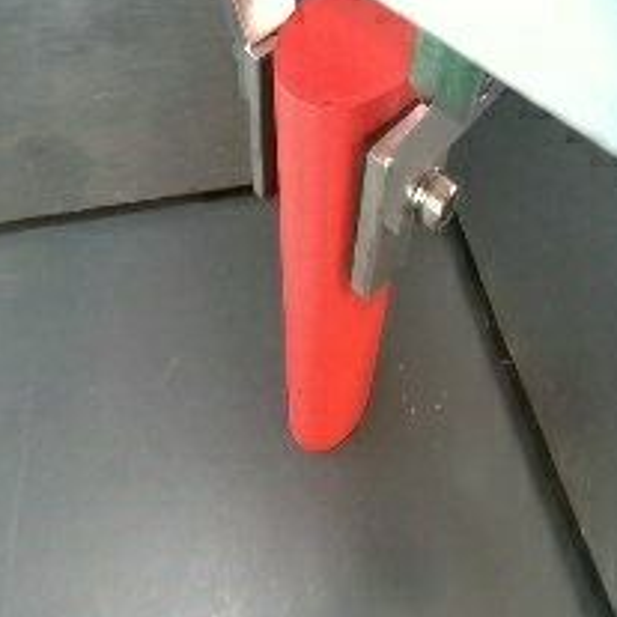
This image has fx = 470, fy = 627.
Would you say the point at (138,567) sits under 30 centimeters away from the camera? True or false?

true

From where this photo was taken, how far away is the point at (576,344)? Give it in cm. Leave out the unit.

22.2

Tell me the distance between the camera and the point at (347,406). Give it in cm. Leave out the unit.

20.6

